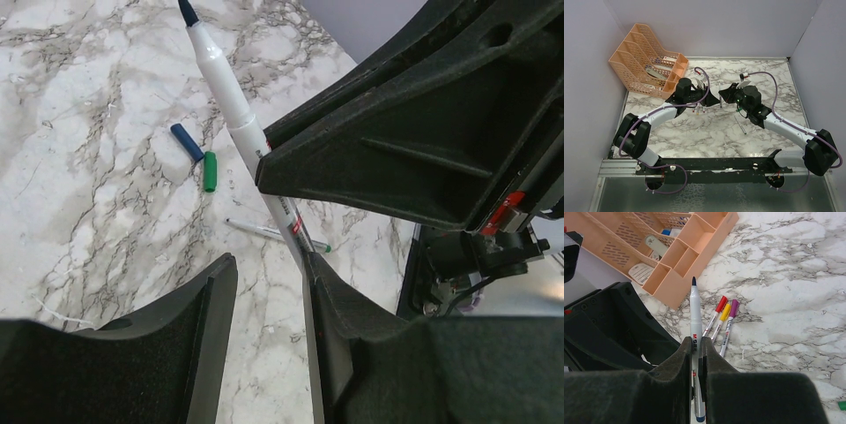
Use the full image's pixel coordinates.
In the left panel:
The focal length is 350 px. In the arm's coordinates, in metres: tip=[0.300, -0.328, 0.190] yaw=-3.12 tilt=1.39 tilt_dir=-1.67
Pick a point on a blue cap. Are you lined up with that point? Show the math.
Blue cap: at (187, 141)
Spot straight below the gripper: (268, 259)
Gap right in the image ≈ -0.005 m
Gap up in the image ≈ 0.173 m
Image right, in the arm's axes = (cos(yaw), sin(yaw)) = (cos(-3.12), sin(-3.12)) = (-1.000, -0.022)
Image up, in the arm's axes = (-sin(yaw), cos(yaw)) = (0.022, -1.000)
Move = gap right · image right + gap up · image up = -0.005 · (-1.000, -0.022) + 0.173 · (0.022, -1.000) = (0.009, -0.173) m
Goal = tip + move = (0.300, -0.328) + (0.009, -0.173) = (0.309, -0.501) m
Distance to move = √(0.009² + (-0.173)²) = 0.173 m
Lined up (within 0.02 m)? 0.173 ≥ 0.02, so no
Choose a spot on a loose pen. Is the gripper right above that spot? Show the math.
Loose pen: at (265, 230)
Spot straight below the gripper: (268, 259)
Gap right in the image ≈ 0.089 m
Gap up in the image ≈ 0.100 m
Image right, in the arm's axes = (cos(yaw), sin(yaw)) = (cos(-3.12), sin(-3.12)) = (-1.000, -0.022)
Image up, in the arm's axes = (-sin(yaw), cos(yaw)) = (0.022, -1.000)
Move = gap right · image right + gap up · image up = 0.089 · (-1.000, -0.022) + 0.100 · (0.022, -1.000) = (-0.087, -0.102) m
Goal = tip + move = (0.300, -0.328) + (-0.087, -0.102) = (0.213, -0.430) m
Distance to move = √((-0.087)² + (-0.102)²) = 0.134 m
Lined up (within 0.02 m)? 0.134 ≥ 0.02, so no
